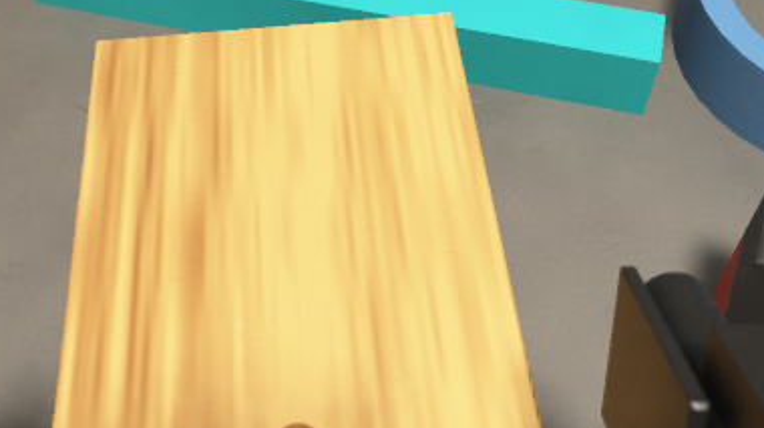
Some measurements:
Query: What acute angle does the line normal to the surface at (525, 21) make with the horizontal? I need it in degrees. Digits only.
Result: 90
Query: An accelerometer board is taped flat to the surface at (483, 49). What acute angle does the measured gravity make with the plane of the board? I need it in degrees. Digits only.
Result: 0
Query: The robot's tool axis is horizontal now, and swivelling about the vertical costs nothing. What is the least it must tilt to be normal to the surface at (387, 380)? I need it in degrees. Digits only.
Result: 90
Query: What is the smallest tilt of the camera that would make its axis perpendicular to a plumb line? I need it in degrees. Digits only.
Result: 55
